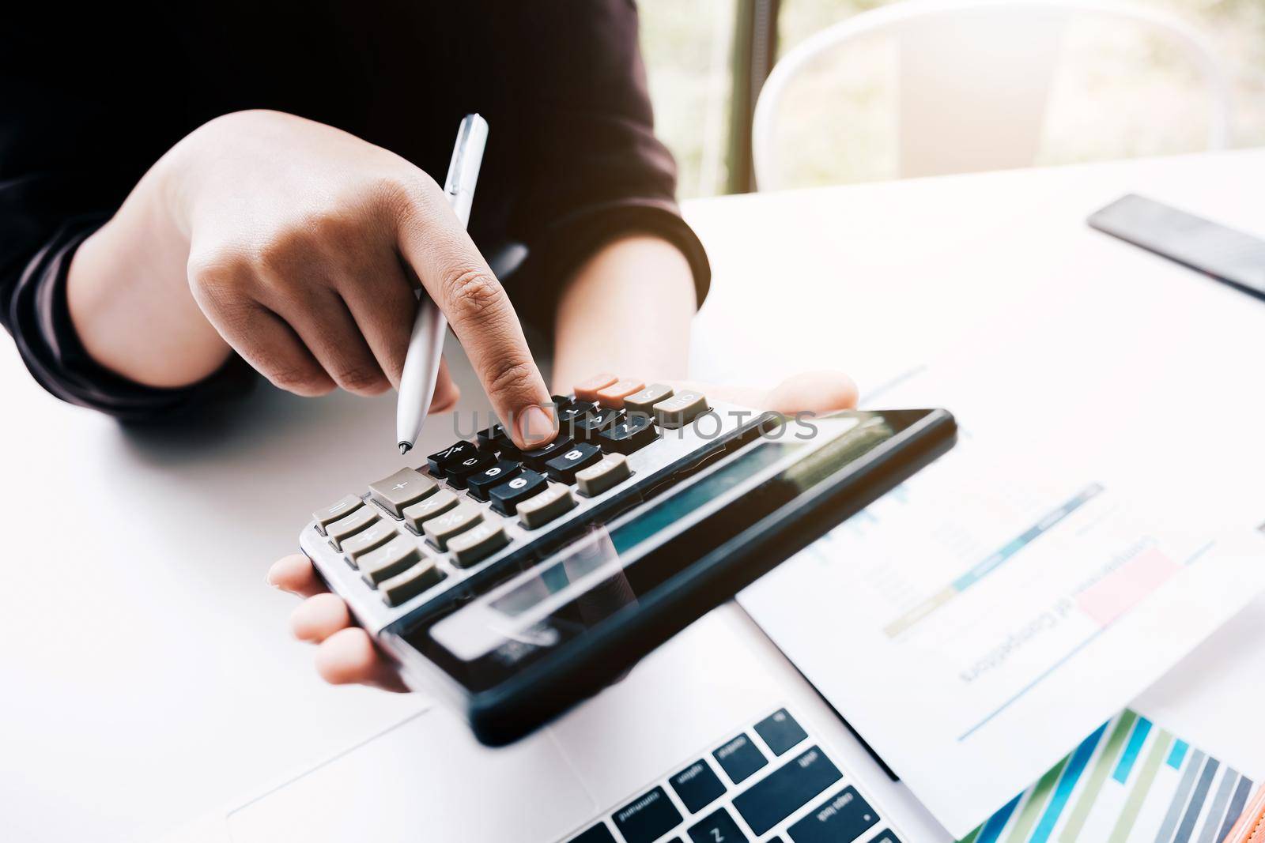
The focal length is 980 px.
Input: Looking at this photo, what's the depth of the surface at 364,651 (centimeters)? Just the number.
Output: 24.0
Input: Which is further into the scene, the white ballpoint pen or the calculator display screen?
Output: white ballpoint pen
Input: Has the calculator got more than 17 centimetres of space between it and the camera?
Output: Yes
